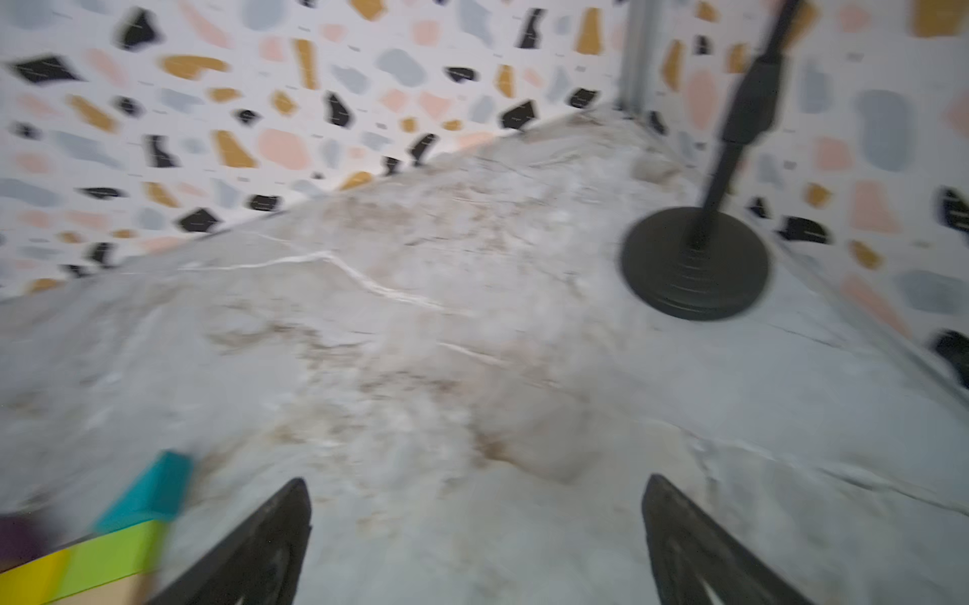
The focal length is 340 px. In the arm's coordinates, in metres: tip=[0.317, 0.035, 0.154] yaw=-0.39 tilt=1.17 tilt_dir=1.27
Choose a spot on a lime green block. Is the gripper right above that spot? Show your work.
Lime green block: pixel (116, 555)
Spot straight below the gripper: (527, 554)
Error right in the image ≈ -0.277 m
Error up in the image ≈ 0.000 m
Image right, in the arm's axes = (cos(yaw), sin(yaw)) = (cos(-0.39), sin(-0.39)) = (0.925, -0.380)
Image up, in the arm's axes = (-sin(yaw), cos(yaw)) = (0.380, 0.925)
Move = error right × image right + error up × image up = -0.277 × (0.925, -0.380) + 0.000 × (0.380, 0.925) = (-0.256, 0.105) m
Target = tip + move = (0.317, 0.035) + (-0.256, 0.105) = (0.061, 0.140) m
Length of the move = √((-0.256)² + 0.105²) = 0.277 m
Lined up (within 0.02 m)? 0.277 ≥ 0.02, so no
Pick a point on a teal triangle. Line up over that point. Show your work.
Teal triangle: pixel (153, 498)
Spot straight below the gripper: (527, 554)
Error right in the image ≈ -0.257 m
Error up in the image ≈ 0.029 m
Image right, in the arm's axes = (cos(yaw), sin(yaw)) = (cos(-0.39), sin(-0.39)) = (0.925, -0.380)
Image up, in the arm's axes = (-sin(yaw), cos(yaw)) = (0.380, 0.925)
Move = error right × image right + error up × image up = -0.257 × (0.925, -0.380) + 0.029 × (0.380, 0.925) = (-0.227, 0.124) m
Target = tip + move = (0.317, 0.035) + (-0.227, 0.124) = (0.090, 0.159) m
Length of the move = √((-0.227)² + 0.124²) = 0.259 m
Already lined up (within 0.02 m)? 0.259 ≥ 0.02, so no
